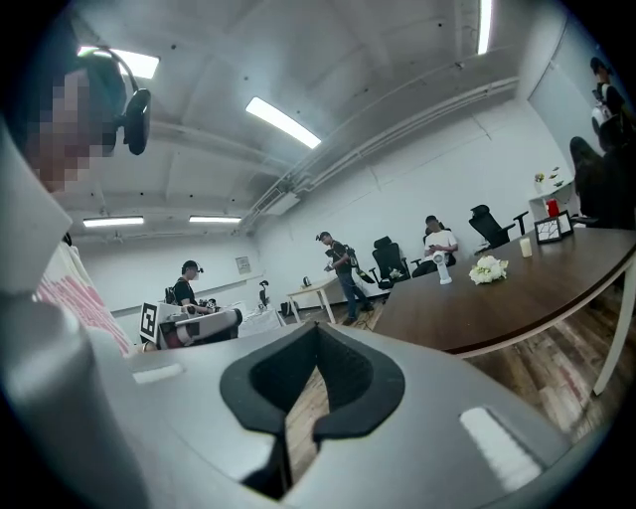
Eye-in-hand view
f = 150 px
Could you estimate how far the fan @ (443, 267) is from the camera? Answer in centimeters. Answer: roughly 67.8 cm
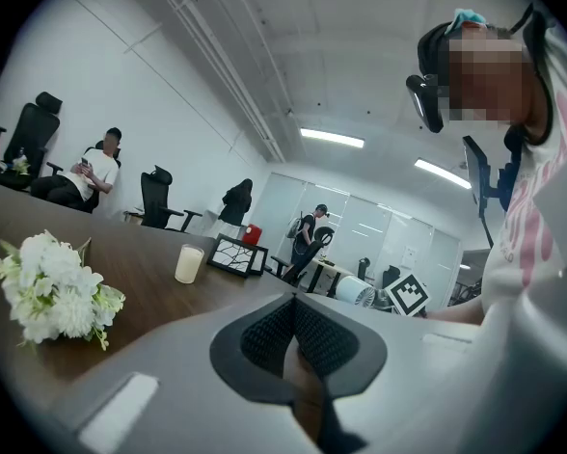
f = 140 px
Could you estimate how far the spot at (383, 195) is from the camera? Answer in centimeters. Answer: roughly 293.5 cm
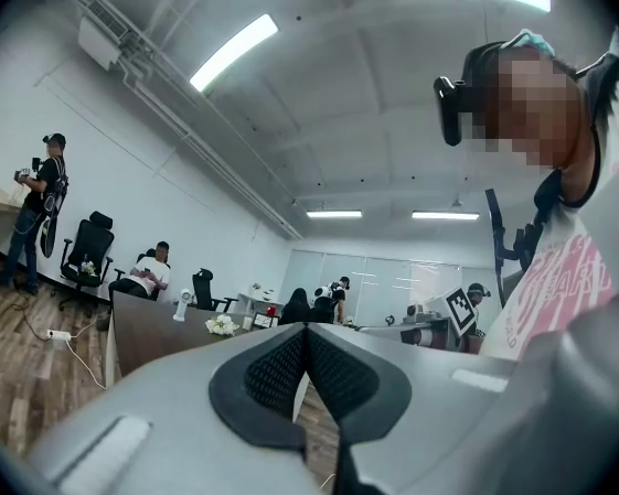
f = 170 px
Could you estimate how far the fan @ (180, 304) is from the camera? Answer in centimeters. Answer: roughly 75.2 cm
